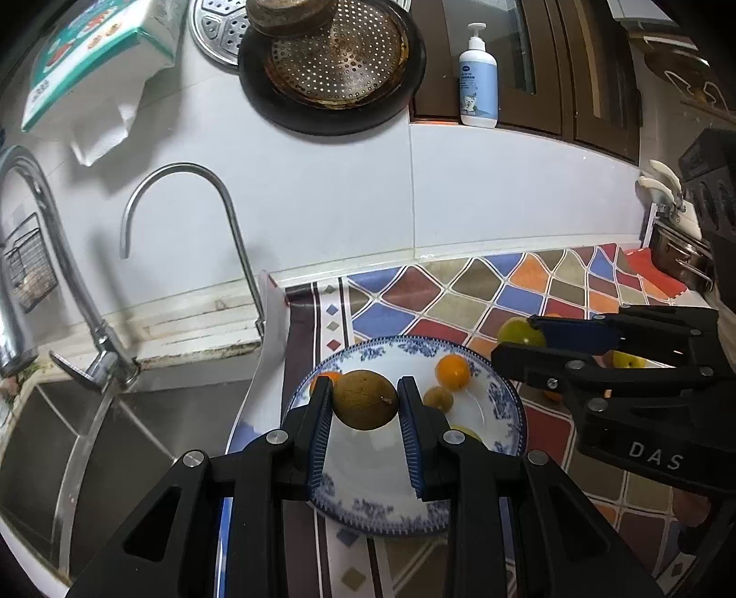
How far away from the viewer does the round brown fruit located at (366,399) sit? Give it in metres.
About 0.102 m.
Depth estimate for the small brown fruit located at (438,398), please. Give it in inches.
About 9.3 in.
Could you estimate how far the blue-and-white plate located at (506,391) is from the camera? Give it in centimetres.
About 24.1 cm.
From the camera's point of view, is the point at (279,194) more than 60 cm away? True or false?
False.
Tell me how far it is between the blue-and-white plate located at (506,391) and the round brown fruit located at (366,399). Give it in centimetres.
About 20.0 cm.
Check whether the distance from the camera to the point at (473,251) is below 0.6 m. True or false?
True.
